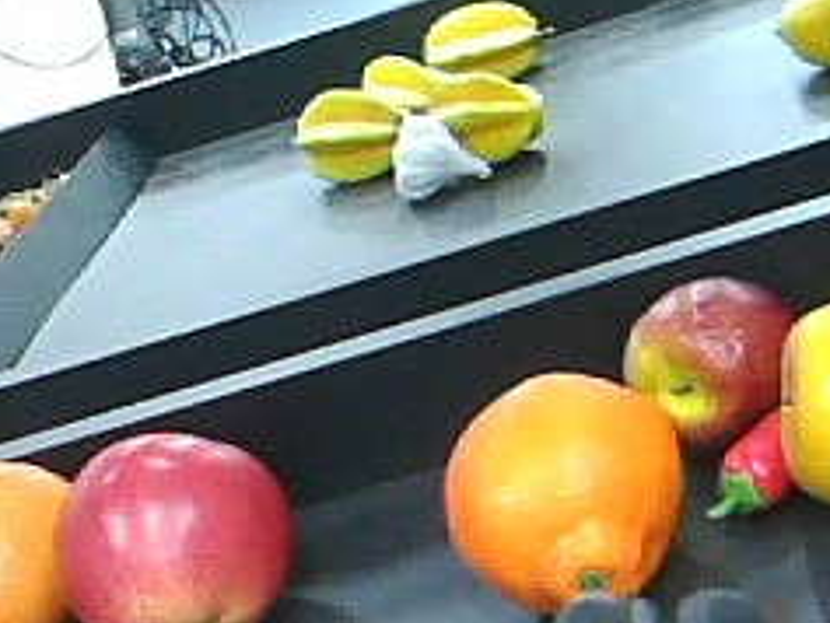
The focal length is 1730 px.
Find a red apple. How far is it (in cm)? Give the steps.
Position in the image: (173, 519)
Endpoints: (61, 551), (292, 551)
Span in the image = 292 - 61 = 231 px
True span: about 9.2 cm
Depth = focal length * true span / span in the image = 1730 * 9.2 / 231 = 68.9 cm
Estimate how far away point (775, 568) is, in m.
0.675
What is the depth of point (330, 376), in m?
0.828
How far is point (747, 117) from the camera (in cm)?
120.5
